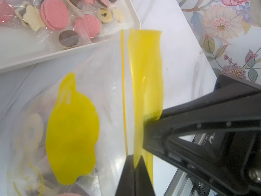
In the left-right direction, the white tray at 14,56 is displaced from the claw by 16.2 centimetres left.
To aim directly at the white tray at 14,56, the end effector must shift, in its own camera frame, up.
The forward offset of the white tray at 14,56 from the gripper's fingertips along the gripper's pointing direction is 13.1 centimetres.
